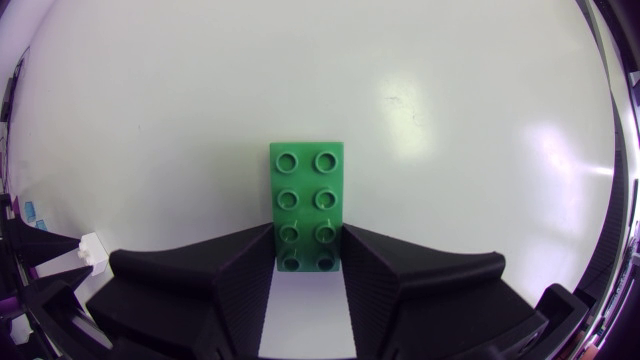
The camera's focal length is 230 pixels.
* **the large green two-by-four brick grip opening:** 1.3 in
